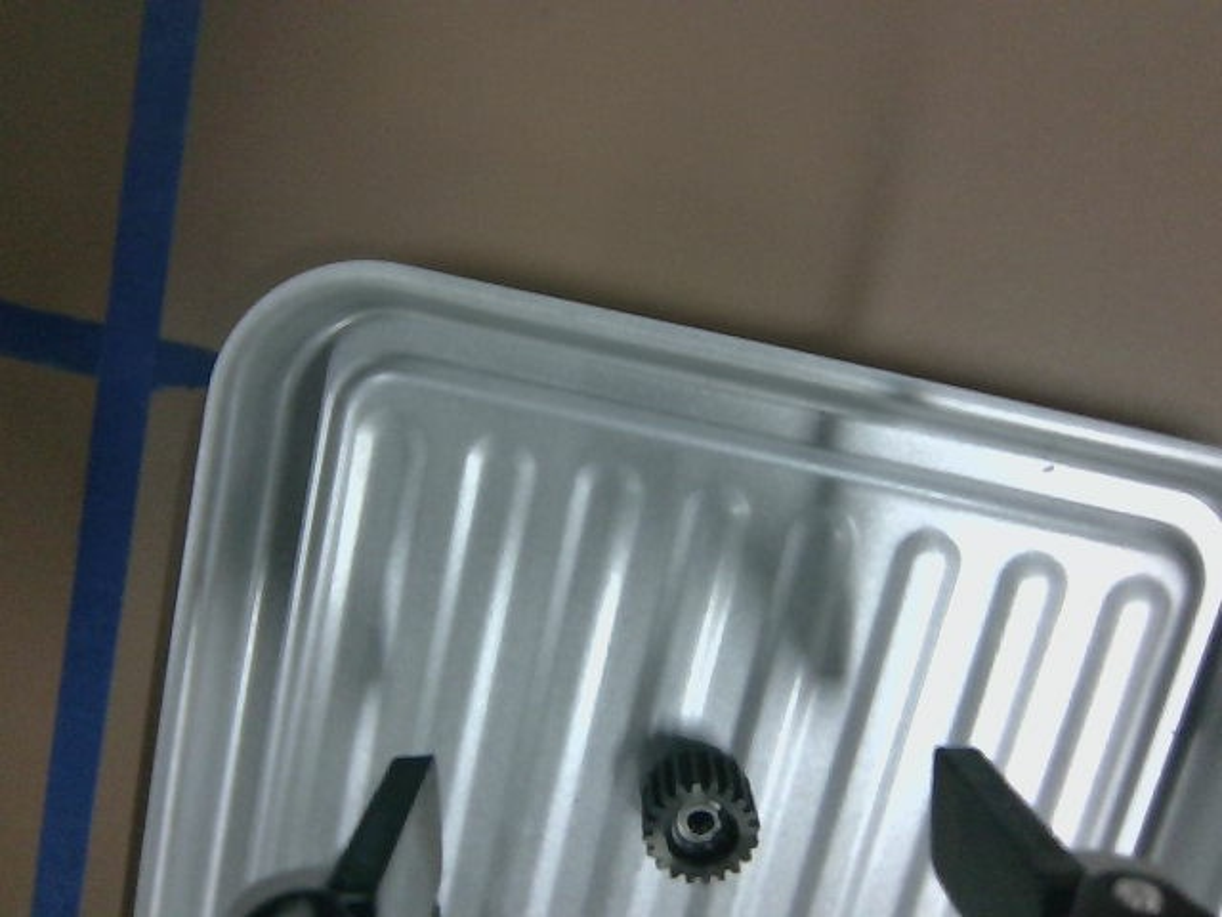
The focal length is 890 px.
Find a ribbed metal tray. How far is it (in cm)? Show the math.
Location: (520, 535)
Endpoints: (184, 578), (1181, 712)
Size in pixels = √((1181 − 184)² + (712 − 578)²) = 1006 px
True size ≈ 18.6 cm
Depth = focal length × true size / size in pixels = 890 × 18.6 / 1006 = 16.5 cm
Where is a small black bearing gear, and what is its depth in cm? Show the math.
Location: (697, 807)
Endpoints: (643, 829), (752, 798)
Size in pixels = √((752 − 643)² + (829 − 798)²) = 113 px
True size ≈ 2.1 cm
Depth = focal length × true size / size in pixels = 890 × 2.1 / 113 = 16.5 cm
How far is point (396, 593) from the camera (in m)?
0.168
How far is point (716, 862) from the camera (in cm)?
16.2
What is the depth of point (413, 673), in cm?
17.0
